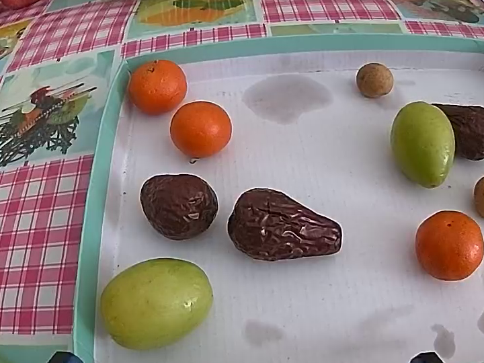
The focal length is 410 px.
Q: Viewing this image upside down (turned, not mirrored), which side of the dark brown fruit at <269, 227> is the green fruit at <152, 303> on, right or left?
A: right
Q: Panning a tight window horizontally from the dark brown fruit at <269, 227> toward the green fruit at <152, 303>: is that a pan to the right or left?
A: left
